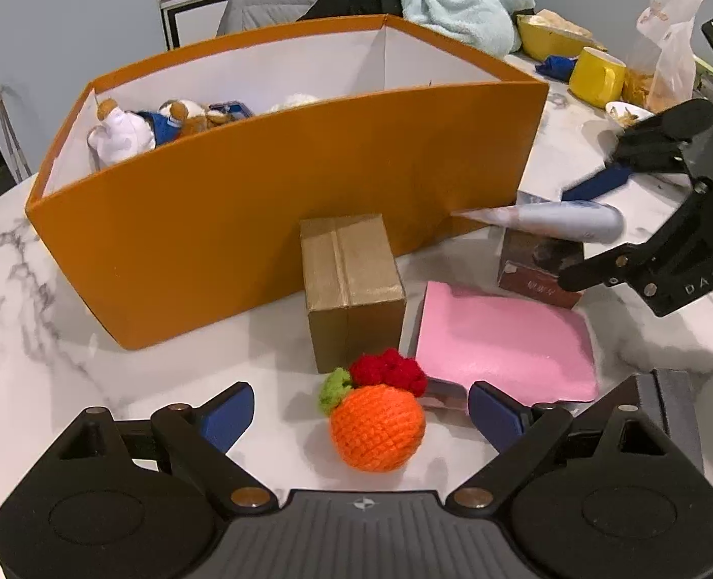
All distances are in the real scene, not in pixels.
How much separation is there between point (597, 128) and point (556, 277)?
0.386 m

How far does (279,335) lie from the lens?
0.214m

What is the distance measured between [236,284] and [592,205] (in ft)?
0.725

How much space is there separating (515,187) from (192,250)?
0.223 meters

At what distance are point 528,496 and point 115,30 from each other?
1.881 m

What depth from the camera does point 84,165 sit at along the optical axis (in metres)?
0.202

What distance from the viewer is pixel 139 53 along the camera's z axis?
124.0 centimetres

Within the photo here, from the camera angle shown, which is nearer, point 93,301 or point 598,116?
point 93,301

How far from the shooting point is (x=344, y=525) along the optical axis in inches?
2.08

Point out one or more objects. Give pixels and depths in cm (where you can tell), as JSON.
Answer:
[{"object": "worktop", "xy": [33, 342]}, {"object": "small dark carton", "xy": [530, 266], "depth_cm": 21.1}]

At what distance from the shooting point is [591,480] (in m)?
0.055

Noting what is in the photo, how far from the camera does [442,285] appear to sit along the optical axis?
8.46 inches

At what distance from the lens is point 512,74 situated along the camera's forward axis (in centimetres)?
21.7

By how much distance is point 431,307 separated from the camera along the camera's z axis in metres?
0.203

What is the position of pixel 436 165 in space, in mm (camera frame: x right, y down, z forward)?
(46, -71, 207)

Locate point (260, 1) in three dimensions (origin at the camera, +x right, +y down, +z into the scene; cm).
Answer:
(-23.2, -69.1, 69.3)

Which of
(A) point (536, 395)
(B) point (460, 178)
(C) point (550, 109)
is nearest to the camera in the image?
(A) point (536, 395)

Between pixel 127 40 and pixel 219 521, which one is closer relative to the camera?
pixel 219 521
